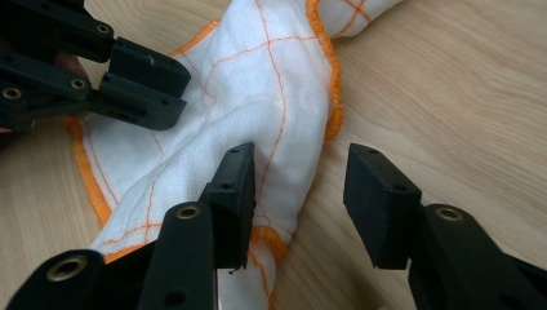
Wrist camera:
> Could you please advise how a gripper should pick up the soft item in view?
Pinch a raised fold gently.
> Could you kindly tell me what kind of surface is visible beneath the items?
The surface is light-coloured with a wood grain pattern.
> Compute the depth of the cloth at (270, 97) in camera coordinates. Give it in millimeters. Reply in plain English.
From where the picture was taken, the cloth at (270, 97) is about 115 millimeters away.
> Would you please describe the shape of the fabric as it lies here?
It is bunched into an irregular, elongated shape with folds.
